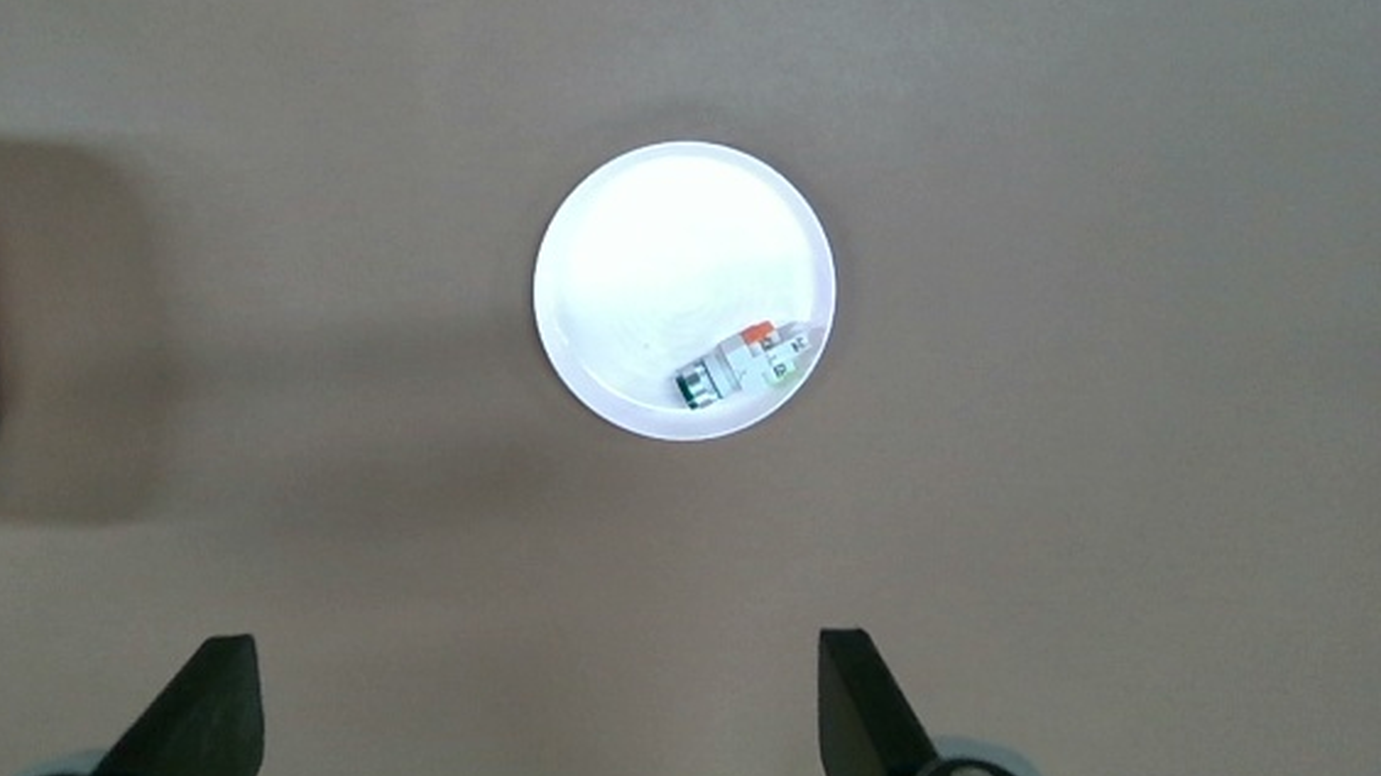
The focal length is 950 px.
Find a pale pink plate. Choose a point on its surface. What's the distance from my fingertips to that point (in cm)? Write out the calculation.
Where the fingertips would meet: at (540, 650), depth: about 16.4 cm
Pale pink plate: at (647, 265), depth: about 57.5 cm
Ahead = object depth - fingertip depth = 57.5 - 16.4 = 41.1 cm
Right of the fingertips: about 3.8 cm
Down from the fingertips: about -8.4 cm
Total distance = sqrt(ahead^2 + right^2 + down^2) = sqrt(41.1^2 + 3.8^2 + (-8.4)^2) = 42.1 cm
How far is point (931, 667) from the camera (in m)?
0.616
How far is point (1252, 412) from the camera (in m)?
0.585
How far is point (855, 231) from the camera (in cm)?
58.1
